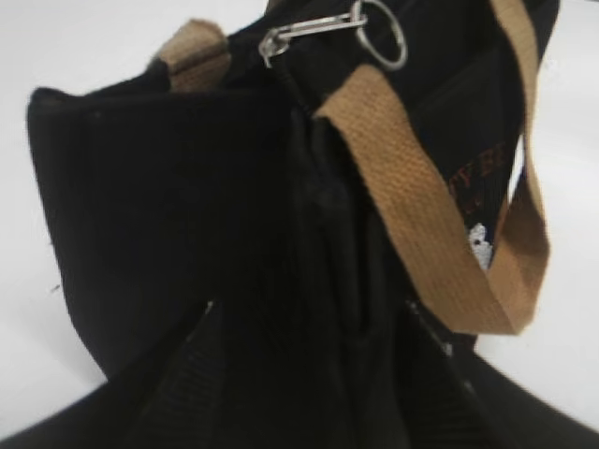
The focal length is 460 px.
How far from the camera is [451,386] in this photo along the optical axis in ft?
0.265

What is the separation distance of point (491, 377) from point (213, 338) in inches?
2.34

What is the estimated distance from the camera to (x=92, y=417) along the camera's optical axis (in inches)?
2.67

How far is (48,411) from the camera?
0.580 feet

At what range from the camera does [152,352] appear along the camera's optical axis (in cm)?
8.9

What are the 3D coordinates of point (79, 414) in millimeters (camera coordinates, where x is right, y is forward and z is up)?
(-33, 69, -30)

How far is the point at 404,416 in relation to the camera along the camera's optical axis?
0.108 meters

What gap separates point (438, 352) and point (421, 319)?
0.014m

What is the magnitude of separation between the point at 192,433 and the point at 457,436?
0.168 feet

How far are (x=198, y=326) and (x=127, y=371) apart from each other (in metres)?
0.019

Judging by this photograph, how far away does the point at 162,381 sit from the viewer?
0.079 m

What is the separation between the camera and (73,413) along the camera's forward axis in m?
0.069

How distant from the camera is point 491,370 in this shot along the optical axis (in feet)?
0.279

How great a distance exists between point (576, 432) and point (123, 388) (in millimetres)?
70

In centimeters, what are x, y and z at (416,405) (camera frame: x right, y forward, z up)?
(2.5, 10.0, -4.2)

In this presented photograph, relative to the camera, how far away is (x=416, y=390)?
0.326ft

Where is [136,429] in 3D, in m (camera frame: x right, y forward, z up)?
(-0.023, 0.065, -0.031)
